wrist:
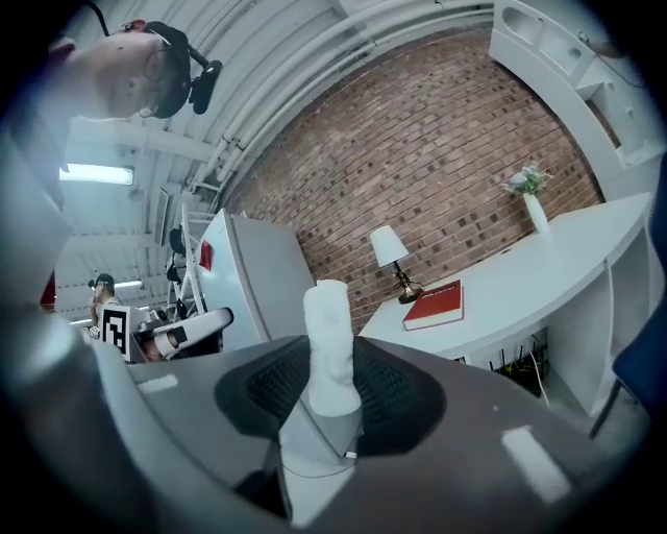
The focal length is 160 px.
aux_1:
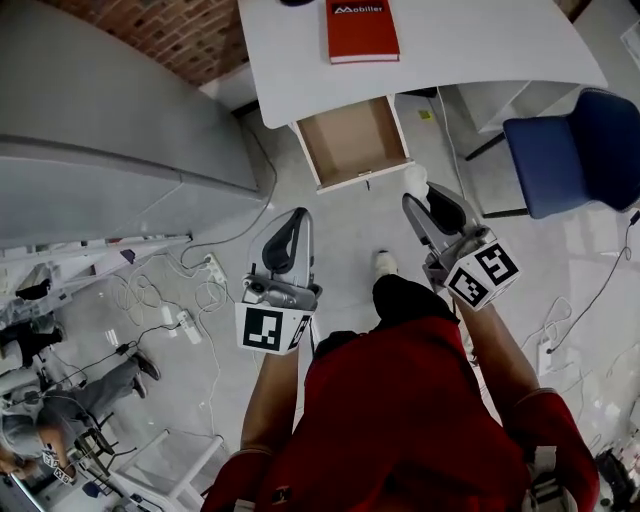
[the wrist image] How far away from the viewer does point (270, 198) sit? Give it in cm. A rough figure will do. About 138 cm
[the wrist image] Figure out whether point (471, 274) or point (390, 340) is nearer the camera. Point (390, 340)
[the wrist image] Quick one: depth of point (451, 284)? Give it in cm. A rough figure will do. About 50 cm
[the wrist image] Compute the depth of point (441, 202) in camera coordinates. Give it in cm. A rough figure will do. About 74 cm
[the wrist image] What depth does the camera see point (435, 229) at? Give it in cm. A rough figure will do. About 77 cm
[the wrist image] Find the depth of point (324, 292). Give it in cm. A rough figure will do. About 11 cm
